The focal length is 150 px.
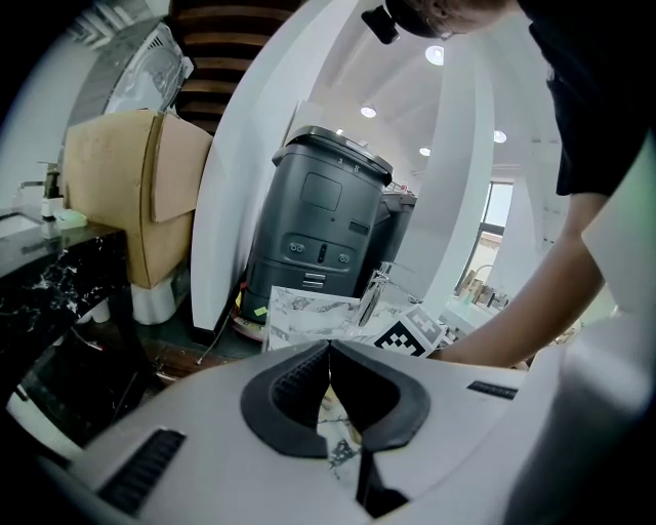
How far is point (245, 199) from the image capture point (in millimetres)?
718

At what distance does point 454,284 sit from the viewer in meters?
0.564

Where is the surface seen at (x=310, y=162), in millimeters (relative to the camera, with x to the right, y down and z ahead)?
(-70, -402, 545)

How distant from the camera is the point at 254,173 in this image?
2.399ft

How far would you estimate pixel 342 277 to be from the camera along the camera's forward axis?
767 mm

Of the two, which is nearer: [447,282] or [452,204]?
[452,204]

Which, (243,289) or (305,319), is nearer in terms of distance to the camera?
(305,319)

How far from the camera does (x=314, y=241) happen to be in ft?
2.133

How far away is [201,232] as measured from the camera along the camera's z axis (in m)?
0.443

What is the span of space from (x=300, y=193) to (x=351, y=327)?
20.18 inches

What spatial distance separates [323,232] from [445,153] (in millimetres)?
663

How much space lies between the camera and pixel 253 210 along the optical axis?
1.021 metres

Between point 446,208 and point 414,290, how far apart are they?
352mm

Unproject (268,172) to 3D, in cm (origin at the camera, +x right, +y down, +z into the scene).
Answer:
(-49.6, -76.2, 113.2)

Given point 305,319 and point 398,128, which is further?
point 398,128

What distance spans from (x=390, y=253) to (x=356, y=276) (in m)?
0.356

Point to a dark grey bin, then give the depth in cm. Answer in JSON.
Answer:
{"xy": [322, 227], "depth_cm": 64.1}

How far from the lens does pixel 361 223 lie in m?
0.706
